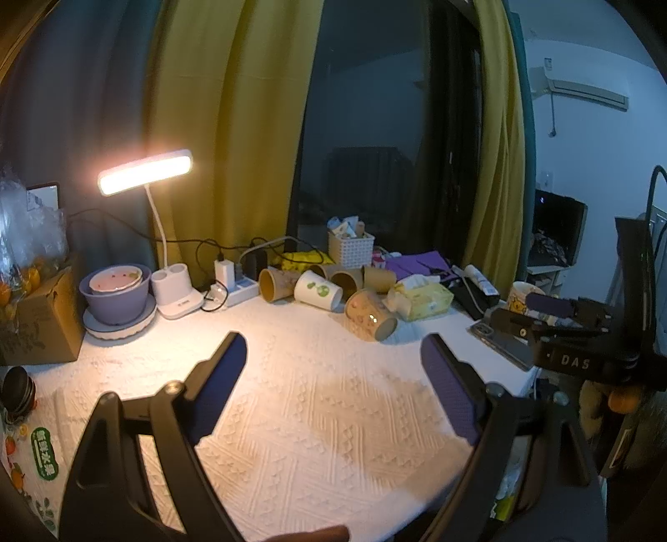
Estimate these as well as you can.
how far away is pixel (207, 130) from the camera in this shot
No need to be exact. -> 42 centimeters
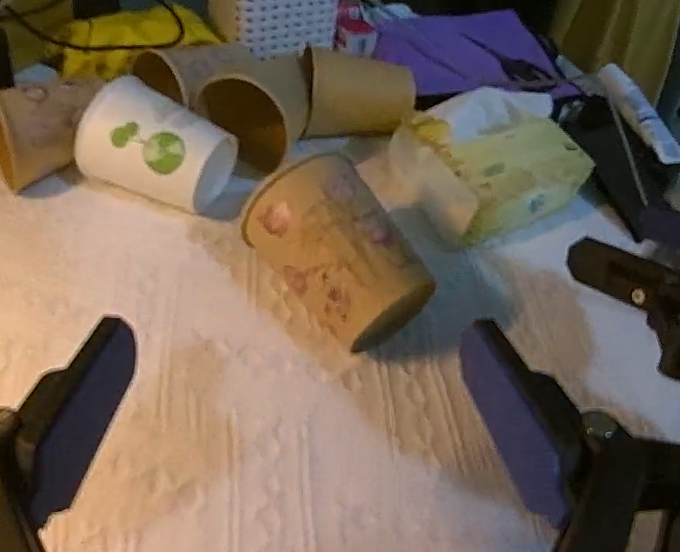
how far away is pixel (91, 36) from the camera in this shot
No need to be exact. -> 29 centimeters
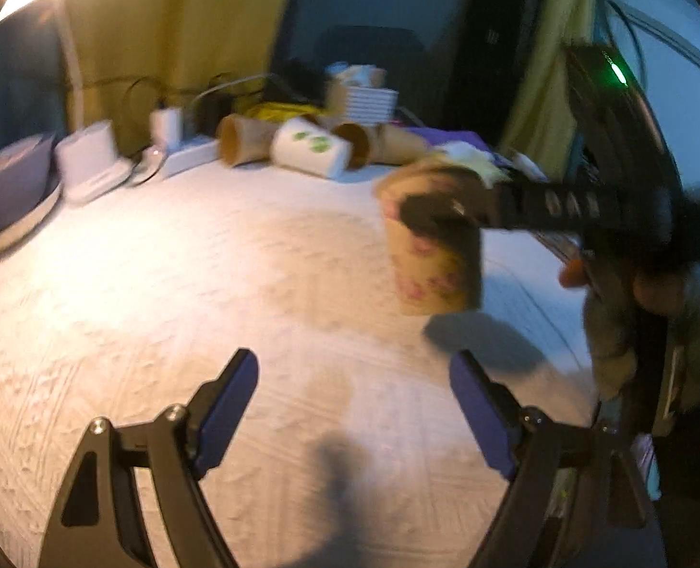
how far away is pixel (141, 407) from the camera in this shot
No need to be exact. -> 12 centimeters
